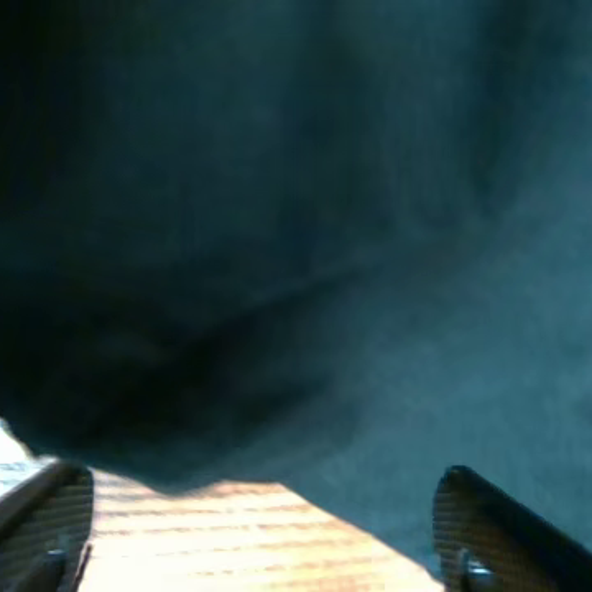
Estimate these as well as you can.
1. What left/right and up/down correction puts the dark fabric @ column 326, row 245 dead ahead of the jaws?
(a) right: 0.5in, down: 1.4in
(b) right: 0.5in, up: 1.4in
b
2. Advance the TCP 2.1in along its approach direction: would it remain short of the dark fabric @ column 326, row 245?
(a) Yes
(b) No
b
